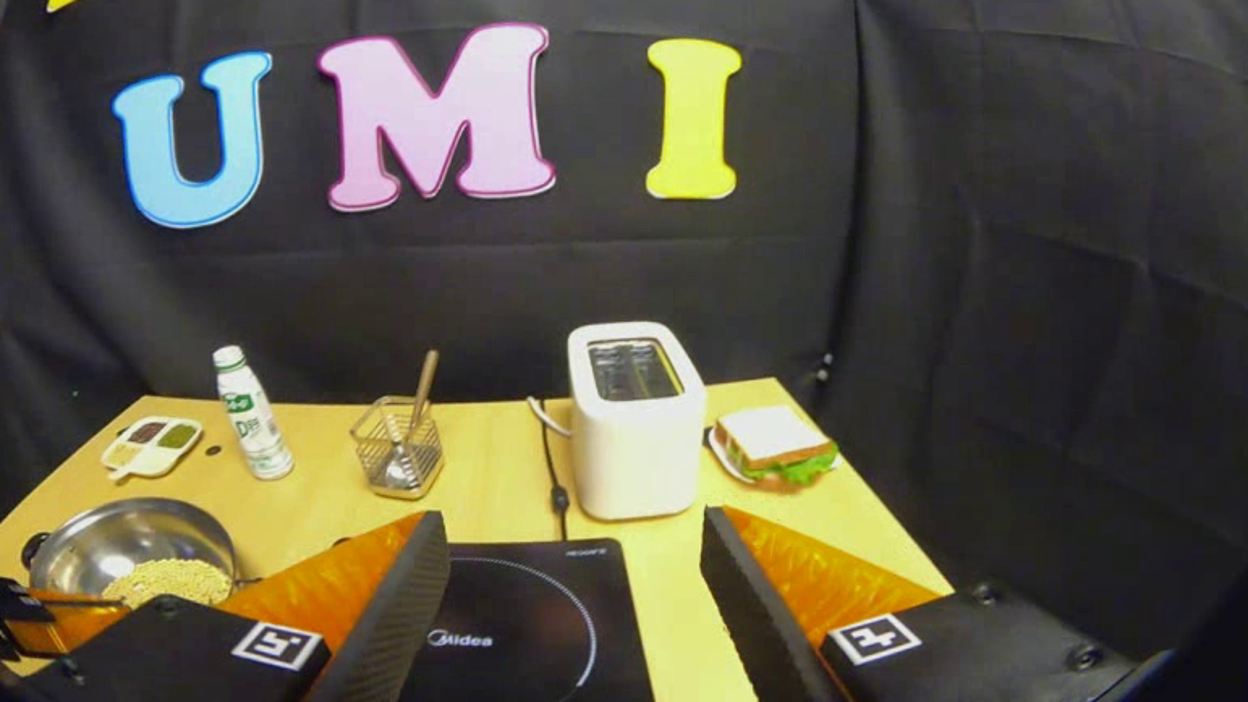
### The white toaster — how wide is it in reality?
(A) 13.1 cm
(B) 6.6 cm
(A) 13.1 cm

